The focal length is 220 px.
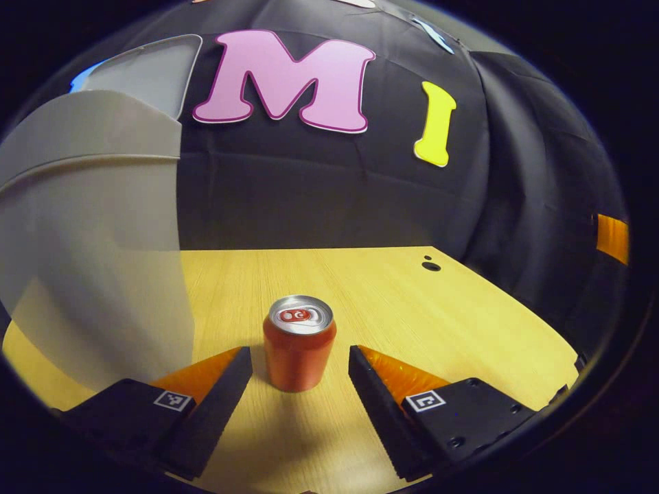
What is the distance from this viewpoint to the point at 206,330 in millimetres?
248

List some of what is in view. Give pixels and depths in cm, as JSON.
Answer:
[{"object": "small red aluminium pop can", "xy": [300, 342], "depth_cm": 15.1}, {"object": "pale wooden desktop", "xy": [411, 309], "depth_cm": 36.3}]

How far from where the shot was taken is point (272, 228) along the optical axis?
472mm

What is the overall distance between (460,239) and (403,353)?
1.898 feet

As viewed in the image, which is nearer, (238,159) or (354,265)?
(238,159)

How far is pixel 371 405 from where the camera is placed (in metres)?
0.08

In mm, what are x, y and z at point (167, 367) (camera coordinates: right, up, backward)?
(-135, -119, -121)

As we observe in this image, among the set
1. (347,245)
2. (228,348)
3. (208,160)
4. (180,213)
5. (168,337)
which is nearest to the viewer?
(168,337)

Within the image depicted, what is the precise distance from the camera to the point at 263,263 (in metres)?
0.45

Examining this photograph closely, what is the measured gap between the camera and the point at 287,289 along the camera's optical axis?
37.6cm

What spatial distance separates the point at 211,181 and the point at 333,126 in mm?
274

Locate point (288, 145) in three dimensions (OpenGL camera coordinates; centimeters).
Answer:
(-7.3, 22.6, -37.9)

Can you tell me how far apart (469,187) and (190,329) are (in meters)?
0.79

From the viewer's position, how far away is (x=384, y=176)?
47.7 centimetres

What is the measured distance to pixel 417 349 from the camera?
270 mm

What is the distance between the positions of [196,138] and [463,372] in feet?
2.06

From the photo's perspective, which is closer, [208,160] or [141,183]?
[141,183]

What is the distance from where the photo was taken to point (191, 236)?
0.42 m
